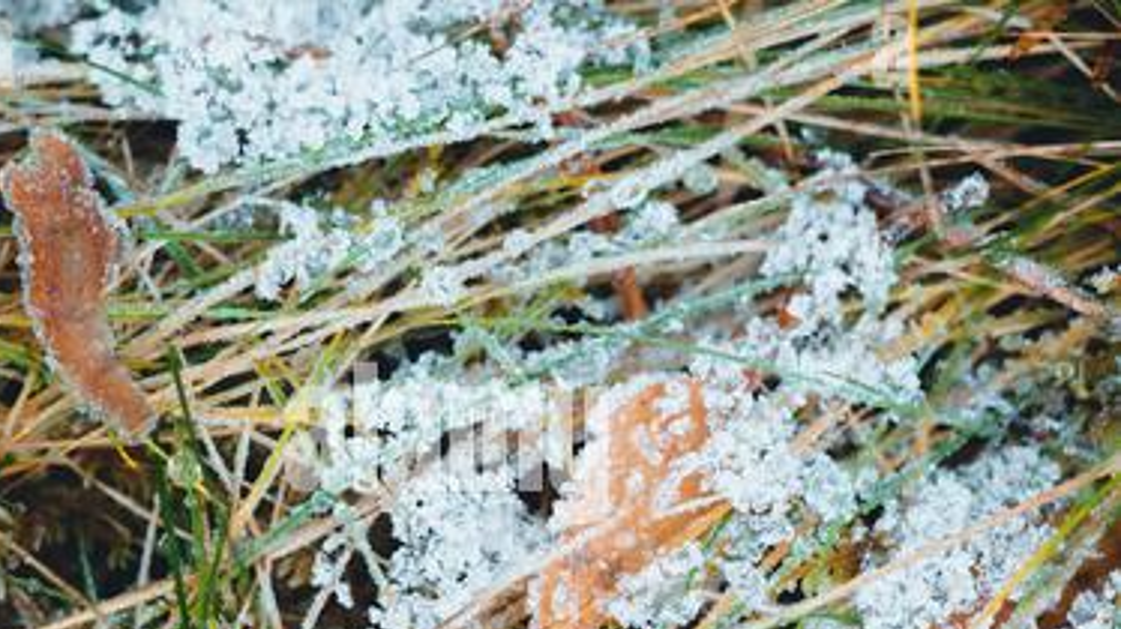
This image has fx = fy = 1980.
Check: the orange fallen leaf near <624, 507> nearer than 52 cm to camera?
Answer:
yes
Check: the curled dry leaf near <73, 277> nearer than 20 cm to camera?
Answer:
no
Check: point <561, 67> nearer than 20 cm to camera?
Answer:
no
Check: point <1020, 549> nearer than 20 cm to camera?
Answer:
no
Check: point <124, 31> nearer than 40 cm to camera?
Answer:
yes
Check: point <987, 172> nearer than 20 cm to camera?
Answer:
no
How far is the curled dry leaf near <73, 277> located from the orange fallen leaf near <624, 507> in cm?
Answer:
7.9
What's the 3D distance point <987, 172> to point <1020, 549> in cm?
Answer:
5.3
